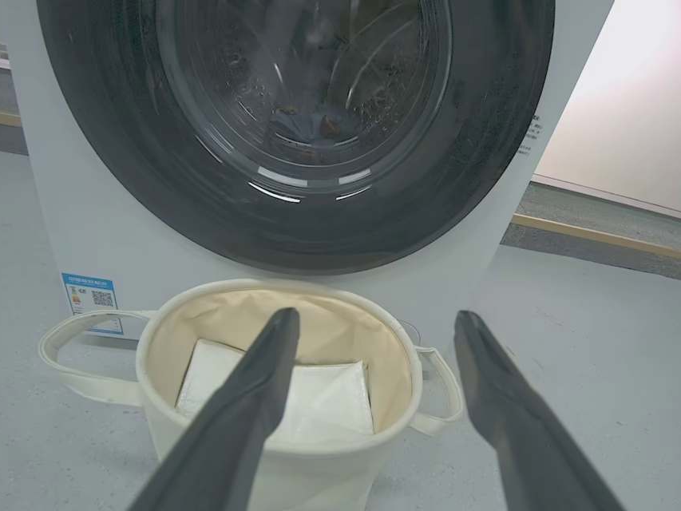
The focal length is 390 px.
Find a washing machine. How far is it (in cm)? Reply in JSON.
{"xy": [275, 138], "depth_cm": 49.8}
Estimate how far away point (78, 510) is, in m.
0.45
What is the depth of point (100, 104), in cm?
37.7
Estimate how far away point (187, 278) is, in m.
0.56
